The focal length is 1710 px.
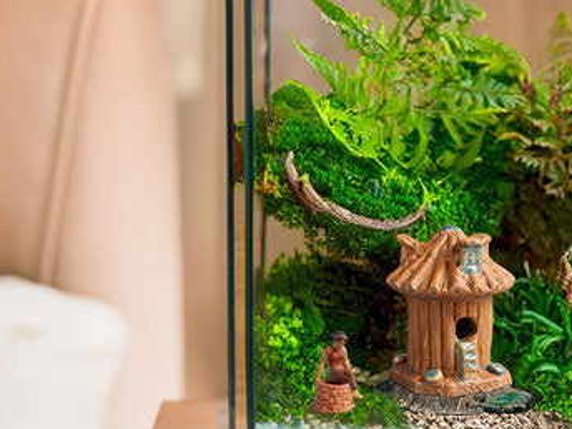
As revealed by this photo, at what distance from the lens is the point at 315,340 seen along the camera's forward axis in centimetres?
81

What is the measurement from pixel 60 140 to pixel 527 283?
2.65 ft

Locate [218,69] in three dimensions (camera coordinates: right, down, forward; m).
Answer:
(-0.06, -0.14, 1.67)

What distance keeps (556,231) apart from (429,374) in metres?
0.09

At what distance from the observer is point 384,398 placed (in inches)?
31.5

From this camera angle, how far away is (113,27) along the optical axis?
5.12 feet

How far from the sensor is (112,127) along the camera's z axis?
1.56 meters

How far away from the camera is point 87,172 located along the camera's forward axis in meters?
1.55

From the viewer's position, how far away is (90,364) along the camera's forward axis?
1.48 m

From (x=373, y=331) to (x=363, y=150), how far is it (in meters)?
0.08

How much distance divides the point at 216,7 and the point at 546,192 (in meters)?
0.92

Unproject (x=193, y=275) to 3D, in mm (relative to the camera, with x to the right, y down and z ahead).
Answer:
(-85, 58, 1668)

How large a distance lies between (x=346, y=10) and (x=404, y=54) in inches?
1.3

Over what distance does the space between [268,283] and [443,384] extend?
0.32 ft

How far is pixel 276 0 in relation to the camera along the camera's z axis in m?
0.81

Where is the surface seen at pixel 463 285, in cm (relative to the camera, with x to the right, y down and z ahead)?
(8, 3, 78)

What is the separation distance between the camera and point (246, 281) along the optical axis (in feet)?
2.67

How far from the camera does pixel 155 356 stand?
1.59 meters
